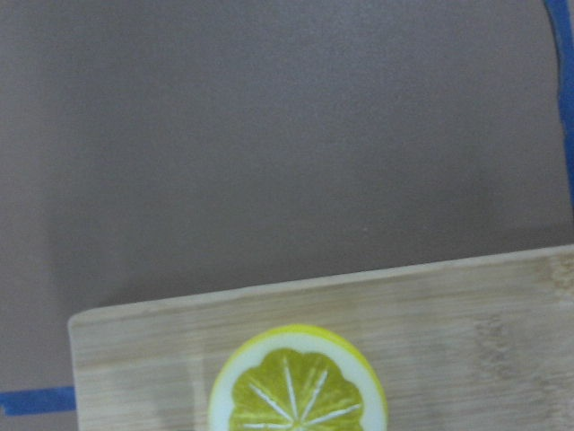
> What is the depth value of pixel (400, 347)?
15.0 centimetres
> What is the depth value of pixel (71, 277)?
17.6 centimetres
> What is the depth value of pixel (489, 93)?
17.0 centimetres
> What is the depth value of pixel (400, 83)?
17.3 centimetres
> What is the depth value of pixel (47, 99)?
18.1 centimetres
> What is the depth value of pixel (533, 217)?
16.7 centimetres
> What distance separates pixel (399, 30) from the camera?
17.4 centimetres
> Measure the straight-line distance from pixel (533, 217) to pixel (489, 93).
5.3 centimetres
